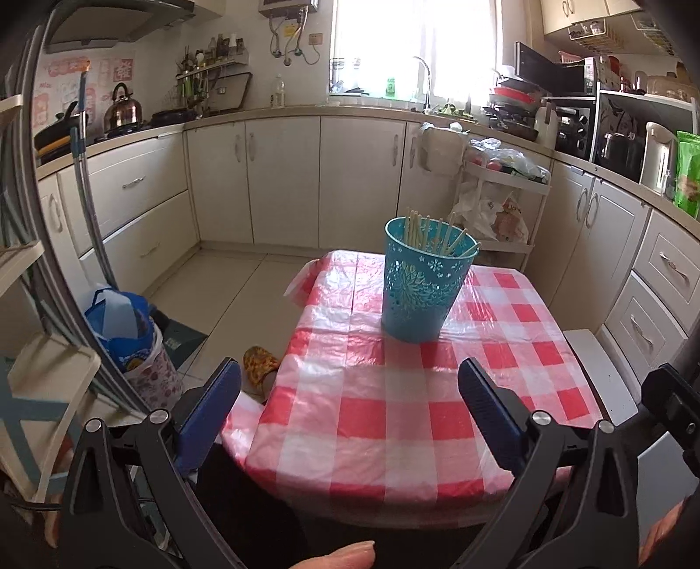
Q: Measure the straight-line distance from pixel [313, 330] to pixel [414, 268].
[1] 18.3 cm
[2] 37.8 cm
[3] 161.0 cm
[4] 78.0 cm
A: [1]
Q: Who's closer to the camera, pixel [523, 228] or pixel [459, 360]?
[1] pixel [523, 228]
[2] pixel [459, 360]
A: [2]
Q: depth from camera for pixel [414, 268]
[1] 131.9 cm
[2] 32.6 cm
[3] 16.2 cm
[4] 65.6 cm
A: [2]
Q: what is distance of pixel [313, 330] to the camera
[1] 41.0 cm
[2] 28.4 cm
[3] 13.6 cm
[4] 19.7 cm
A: [1]
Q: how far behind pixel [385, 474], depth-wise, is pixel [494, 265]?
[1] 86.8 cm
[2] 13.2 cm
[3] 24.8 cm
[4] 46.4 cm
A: [1]
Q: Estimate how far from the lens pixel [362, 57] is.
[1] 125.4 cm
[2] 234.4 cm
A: [1]
